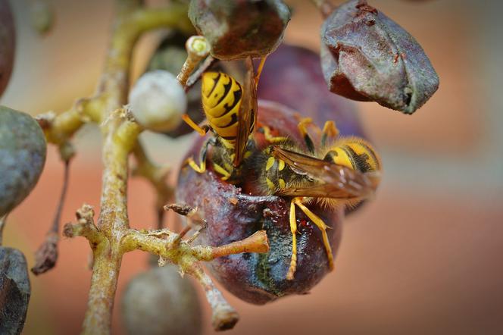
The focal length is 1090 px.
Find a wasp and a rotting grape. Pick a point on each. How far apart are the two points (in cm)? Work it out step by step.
Wasp: at (317, 174), depth ~ 10.7 cm
Rotting grape: at (254, 217), depth ~ 10.9 cm
Gap in the image plane ~ 0.7 cm
Depth gap = 10.9 - 10.7 = 0.2 cm
Distance = sqrt(gap in the image plane**2 + depth gap**2) = sqrt(0.7**2 + 0.2**2) = 0.7 cm
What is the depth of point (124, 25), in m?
0.140
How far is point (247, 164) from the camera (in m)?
0.113
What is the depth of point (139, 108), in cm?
9.2
